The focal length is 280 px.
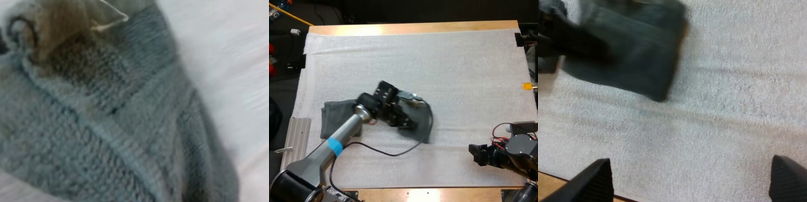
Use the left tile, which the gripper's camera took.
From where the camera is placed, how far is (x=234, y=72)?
0.696 ft

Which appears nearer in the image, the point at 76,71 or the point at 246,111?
the point at 76,71

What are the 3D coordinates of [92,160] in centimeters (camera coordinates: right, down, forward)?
(-1.6, 2.2, 10.7)

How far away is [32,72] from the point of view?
110mm

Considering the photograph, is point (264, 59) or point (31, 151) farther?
point (264, 59)

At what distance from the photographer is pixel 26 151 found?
10.4cm

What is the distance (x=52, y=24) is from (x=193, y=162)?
0.083 meters

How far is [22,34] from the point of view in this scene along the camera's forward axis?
0.347 ft

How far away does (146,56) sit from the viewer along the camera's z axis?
130 millimetres

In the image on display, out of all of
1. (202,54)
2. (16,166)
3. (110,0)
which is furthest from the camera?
(202,54)

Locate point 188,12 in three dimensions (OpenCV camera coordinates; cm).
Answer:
(3.7, -6.1, 19.9)

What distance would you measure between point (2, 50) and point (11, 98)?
1.9 centimetres

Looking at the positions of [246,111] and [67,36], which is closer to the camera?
[67,36]

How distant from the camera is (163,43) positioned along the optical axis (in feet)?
0.438

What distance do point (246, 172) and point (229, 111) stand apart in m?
0.049

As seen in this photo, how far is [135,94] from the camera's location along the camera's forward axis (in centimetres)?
12.3

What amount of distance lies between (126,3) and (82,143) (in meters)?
0.067

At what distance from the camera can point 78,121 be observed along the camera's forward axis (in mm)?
109

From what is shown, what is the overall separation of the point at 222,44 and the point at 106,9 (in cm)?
11.2

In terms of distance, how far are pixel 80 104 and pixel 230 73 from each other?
13.7 cm

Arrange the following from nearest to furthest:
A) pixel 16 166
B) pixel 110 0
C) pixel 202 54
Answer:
pixel 16 166 < pixel 110 0 < pixel 202 54

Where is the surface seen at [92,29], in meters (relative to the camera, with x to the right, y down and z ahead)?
(-0.018, -0.031, 0.124)

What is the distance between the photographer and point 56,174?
106 mm
